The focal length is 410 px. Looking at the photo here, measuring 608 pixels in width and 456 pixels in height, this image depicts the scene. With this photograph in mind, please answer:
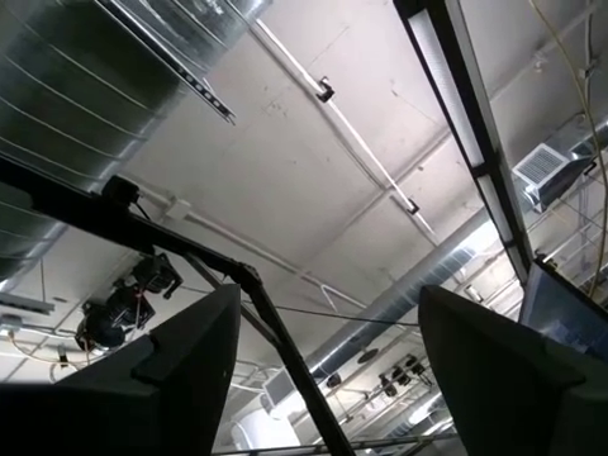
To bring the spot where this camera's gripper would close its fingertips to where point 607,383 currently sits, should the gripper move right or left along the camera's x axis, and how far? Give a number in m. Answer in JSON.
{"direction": "right", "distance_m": 0.036}

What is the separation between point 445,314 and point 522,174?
393.4cm

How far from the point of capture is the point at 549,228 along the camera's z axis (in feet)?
14.674

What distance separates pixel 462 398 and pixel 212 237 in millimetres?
2770

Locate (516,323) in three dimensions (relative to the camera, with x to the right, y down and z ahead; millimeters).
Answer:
(41, 19, 81)

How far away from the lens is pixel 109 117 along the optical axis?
1.413 metres

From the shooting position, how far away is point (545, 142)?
142.14 inches

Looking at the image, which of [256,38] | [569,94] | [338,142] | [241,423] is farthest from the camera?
[569,94]

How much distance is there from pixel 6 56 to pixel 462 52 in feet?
5.113

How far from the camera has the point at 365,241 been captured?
349.0 cm

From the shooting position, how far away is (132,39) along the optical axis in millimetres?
1289

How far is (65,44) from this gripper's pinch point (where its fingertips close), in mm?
1432

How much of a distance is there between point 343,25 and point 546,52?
1714mm

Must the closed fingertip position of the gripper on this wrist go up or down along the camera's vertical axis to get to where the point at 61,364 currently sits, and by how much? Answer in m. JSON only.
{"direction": "down", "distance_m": 0.832}

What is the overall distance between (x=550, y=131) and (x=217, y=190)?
2.925 m

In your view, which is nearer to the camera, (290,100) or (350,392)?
(290,100)

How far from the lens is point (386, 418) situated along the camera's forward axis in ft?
14.805

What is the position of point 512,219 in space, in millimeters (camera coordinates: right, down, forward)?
(1484, -58, 2976)

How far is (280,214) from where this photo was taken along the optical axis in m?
2.919

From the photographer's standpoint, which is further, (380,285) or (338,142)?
(380,285)

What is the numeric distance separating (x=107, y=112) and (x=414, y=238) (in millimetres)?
2947

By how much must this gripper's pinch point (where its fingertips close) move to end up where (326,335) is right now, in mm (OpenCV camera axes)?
(189, 940, 3586)

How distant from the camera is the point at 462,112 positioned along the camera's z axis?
190.8 centimetres

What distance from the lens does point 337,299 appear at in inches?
150.98

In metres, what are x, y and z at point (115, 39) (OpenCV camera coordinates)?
(-0.587, -0.586, 1.263)

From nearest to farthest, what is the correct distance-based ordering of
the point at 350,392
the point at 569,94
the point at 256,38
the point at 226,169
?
1. the point at 256,38
2. the point at 226,169
3. the point at 569,94
4. the point at 350,392
